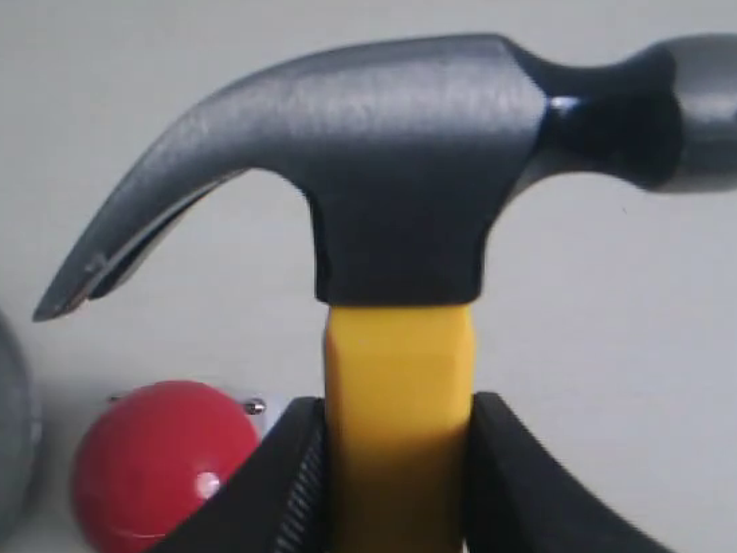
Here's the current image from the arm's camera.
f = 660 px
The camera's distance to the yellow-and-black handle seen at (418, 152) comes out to 3.3 inches.
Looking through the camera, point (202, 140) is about 3.5 inches away.
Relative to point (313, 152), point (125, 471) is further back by 7.8 inches.
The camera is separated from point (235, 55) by 15.7 inches.
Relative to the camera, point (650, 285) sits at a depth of 13.6 inches.
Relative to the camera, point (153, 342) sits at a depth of 14.6 inches.
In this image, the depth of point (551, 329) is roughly 13.7 inches.
